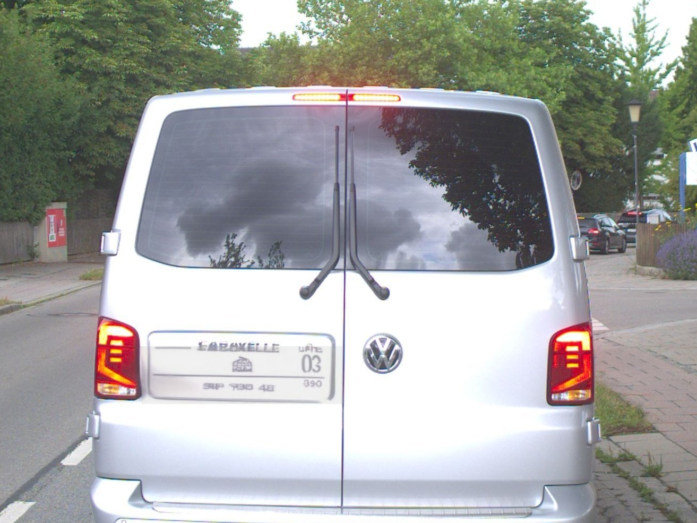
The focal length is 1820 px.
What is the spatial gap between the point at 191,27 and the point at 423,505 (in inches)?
1752

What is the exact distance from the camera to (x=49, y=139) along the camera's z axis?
4471 centimetres

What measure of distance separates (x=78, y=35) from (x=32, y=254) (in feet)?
22.7

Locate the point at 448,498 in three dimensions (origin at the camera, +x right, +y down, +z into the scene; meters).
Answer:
(0.34, 0.80, 6.16)

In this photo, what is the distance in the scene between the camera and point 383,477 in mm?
6158

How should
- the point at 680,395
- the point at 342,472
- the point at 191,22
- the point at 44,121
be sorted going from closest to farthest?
1. the point at 342,472
2. the point at 680,395
3. the point at 44,121
4. the point at 191,22

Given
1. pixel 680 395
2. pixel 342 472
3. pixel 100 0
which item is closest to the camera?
pixel 342 472

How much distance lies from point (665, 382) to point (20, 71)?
24.0 meters

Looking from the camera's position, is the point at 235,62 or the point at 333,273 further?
the point at 235,62

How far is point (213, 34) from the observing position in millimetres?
53529

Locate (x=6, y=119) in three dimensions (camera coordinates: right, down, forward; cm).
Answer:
(-705, -290, 3739)

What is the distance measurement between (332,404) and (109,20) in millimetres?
43200

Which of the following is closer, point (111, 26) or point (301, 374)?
point (301, 374)

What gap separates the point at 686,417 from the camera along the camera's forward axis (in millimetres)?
13094

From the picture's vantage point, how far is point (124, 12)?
4784cm

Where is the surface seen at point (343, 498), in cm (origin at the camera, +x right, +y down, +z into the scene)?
(-2, 80, 616)

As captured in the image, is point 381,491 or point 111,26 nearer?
point 381,491

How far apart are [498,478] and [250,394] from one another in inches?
35.2

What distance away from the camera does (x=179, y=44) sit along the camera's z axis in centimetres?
4974

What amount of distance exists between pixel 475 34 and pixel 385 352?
245 ft

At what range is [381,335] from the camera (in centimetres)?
622

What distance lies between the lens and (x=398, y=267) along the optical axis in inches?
243

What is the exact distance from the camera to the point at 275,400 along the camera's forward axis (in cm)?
619
